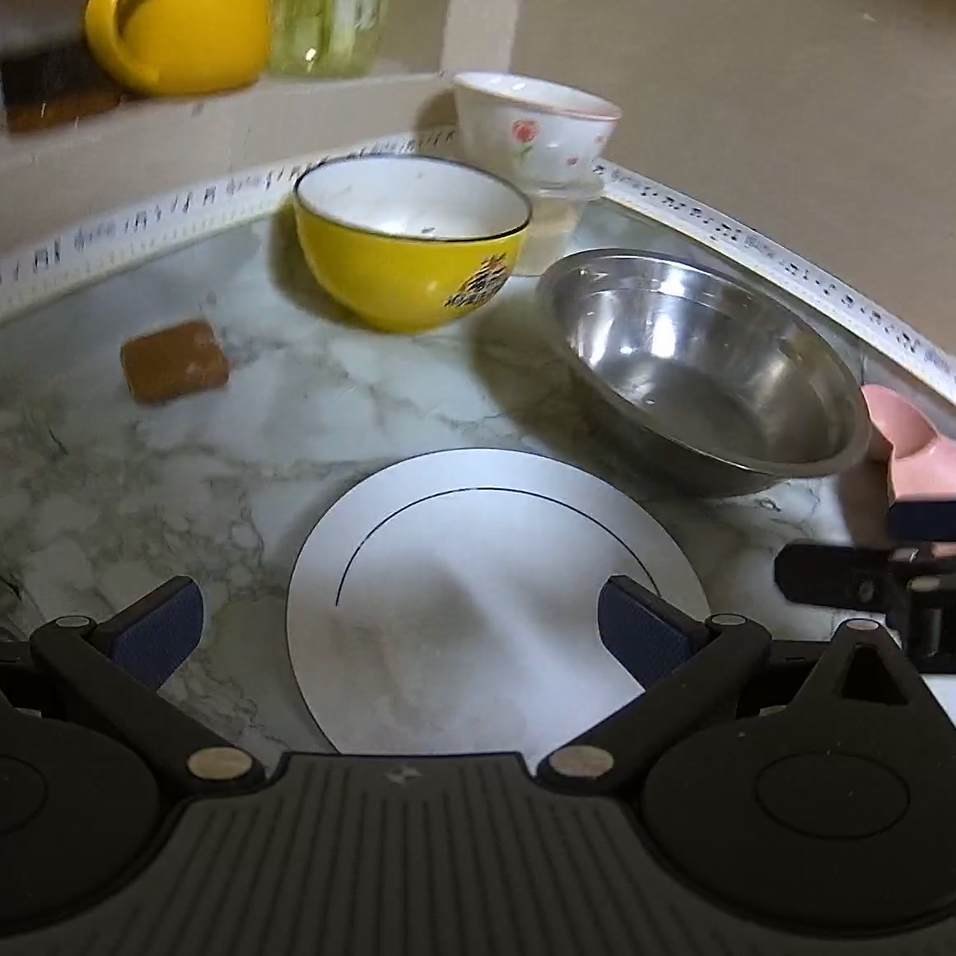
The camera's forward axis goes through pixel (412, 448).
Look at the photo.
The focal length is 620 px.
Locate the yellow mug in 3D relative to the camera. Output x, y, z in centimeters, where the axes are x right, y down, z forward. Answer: [-11.3, -21.0, 24.9]
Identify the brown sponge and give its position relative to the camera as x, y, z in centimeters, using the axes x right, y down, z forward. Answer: [-11.1, -3.5, 29.0]
